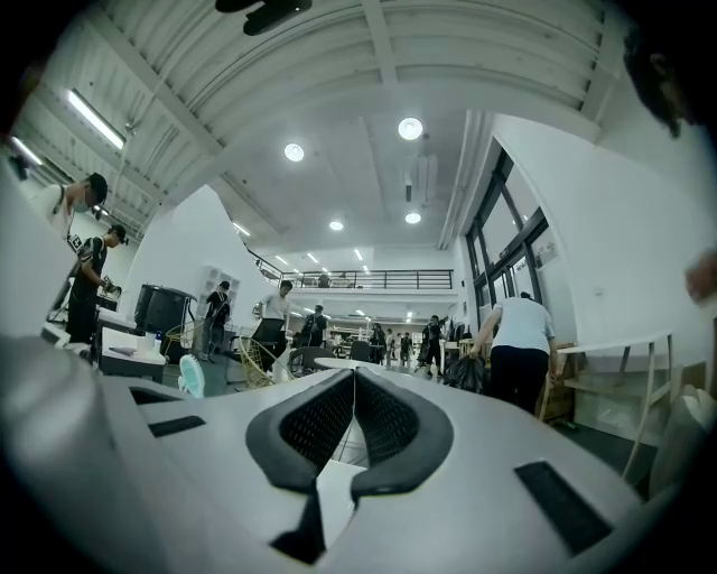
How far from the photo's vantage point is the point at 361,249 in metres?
6.581

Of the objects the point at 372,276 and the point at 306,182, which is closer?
the point at 306,182

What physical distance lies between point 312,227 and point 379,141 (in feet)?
13.437

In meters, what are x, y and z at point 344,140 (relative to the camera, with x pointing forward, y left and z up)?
(3.418, 0.355, 3.535)

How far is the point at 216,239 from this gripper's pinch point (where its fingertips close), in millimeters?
4581

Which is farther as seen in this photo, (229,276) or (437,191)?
(437,191)

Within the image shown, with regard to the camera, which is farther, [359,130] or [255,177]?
[255,177]

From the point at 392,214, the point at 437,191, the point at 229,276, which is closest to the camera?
the point at 229,276

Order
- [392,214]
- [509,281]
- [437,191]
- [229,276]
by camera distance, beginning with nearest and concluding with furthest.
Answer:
[509,281] → [229,276] → [437,191] → [392,214]

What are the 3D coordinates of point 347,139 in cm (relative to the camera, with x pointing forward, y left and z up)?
(339.0, 27.1, 354.3)

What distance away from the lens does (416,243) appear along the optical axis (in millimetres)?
6467

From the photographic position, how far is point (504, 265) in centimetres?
292.3

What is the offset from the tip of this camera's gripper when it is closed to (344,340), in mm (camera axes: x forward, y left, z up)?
(5746, 509, -1941)

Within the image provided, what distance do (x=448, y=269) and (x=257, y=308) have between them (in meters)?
6.432

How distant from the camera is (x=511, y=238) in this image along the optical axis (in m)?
2.693

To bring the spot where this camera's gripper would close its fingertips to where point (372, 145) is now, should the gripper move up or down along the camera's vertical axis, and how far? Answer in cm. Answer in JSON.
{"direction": "up", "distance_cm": 346.2}

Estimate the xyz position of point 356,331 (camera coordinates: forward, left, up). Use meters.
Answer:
(5.973, 0.077, -1.693)

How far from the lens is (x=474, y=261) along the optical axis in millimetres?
4582

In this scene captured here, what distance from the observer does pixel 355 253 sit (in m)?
6.551

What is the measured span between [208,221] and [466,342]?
5.132 m

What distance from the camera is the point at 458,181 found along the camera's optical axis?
11.144ft

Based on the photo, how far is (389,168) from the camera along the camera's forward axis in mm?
4008

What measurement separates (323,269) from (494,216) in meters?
5.823

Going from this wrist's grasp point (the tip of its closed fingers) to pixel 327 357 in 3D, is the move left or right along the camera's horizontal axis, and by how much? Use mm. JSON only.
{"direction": "left", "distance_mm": 366}

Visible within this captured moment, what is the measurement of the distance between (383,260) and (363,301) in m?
1.717

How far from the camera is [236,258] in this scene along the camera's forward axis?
3.811 meters

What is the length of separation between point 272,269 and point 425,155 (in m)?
6.786
